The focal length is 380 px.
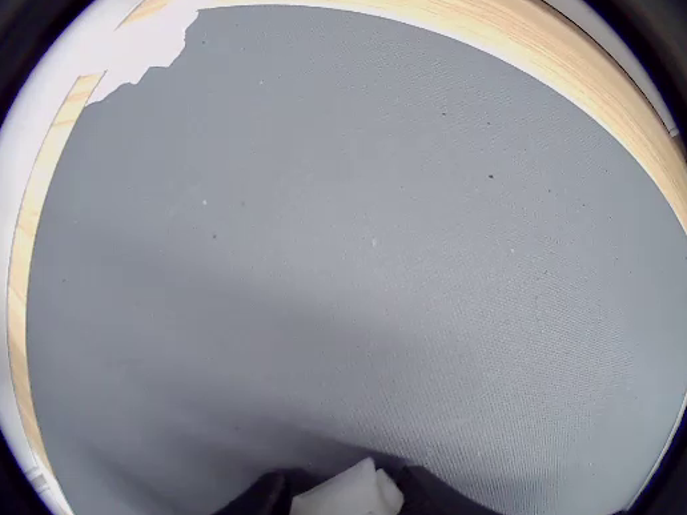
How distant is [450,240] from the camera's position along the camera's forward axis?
3.26 inches

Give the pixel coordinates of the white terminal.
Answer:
[345, 513]

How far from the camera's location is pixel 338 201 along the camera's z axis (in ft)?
0.28

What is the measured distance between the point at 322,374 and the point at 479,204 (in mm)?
53

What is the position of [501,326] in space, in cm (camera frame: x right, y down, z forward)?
(3.7, 1.6, 8.1)

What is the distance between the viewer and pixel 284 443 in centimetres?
7.9

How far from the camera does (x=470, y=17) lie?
0.09 meters

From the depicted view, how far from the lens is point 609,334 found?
7.9 centimetres

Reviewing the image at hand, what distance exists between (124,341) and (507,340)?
98mm

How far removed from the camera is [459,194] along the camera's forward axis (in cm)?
8.4

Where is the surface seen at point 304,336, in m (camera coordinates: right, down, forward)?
(-0.009, 0.017, 0.081)

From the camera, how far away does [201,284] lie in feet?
0.27

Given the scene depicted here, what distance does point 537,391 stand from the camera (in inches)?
3.10

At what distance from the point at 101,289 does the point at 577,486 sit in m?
0.17

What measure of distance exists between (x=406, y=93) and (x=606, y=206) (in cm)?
7.1
